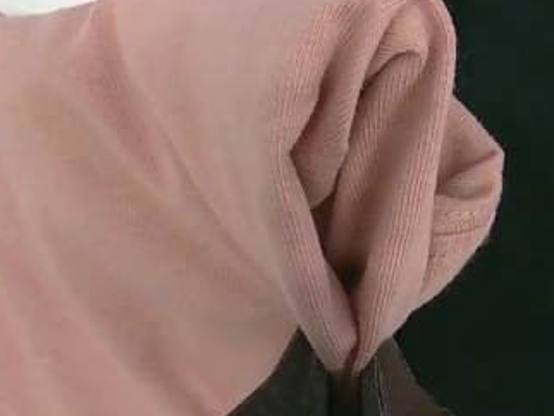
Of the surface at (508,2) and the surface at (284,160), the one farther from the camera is the surface at (508,2).
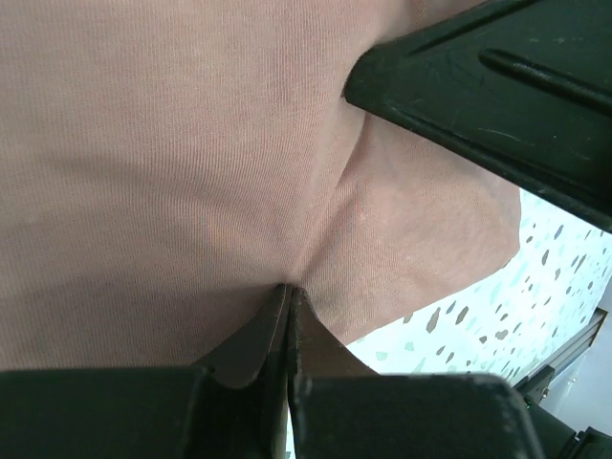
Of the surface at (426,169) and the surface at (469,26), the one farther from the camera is the surface at (426,169).
